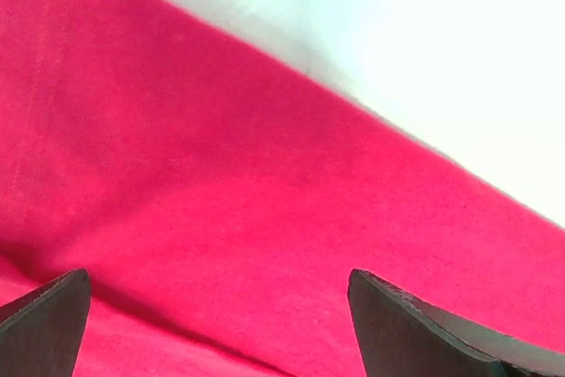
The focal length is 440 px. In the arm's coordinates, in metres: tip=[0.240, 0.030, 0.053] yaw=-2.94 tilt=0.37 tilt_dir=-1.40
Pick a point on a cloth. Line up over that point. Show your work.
Cloth: pixel (114, 138)
Going straight down, the gripper lands at: (217, 225)
Error right in the image ≈ -0.038 m
Error up in the image ≈ 0.037 m
Image right, in the arm's axes = (cos(yaw), sin(yaw)) = (cos(-2.94), sin(-2.94)) = (-0.980, -0.200)
Image up, in the arm's axes = (-sin(yaw), cos(yaw)) = (0.200, -0.980)
Move = error right × image right + error up × image up = -0.038 × (-0.980, -0.200) + 0.037 × (0.200, -0.980) = (0.045, -0.029) m
New position = tip + move = (0.240, 0.030) + (0.045, -0.029) = (0.285, 0.001) m
Distance to move = √(0.045² + (-0.029)²) = 0.054 m
Lined up to begin with (within 0.02 m)? 0.054 ≥ 0.02, so no
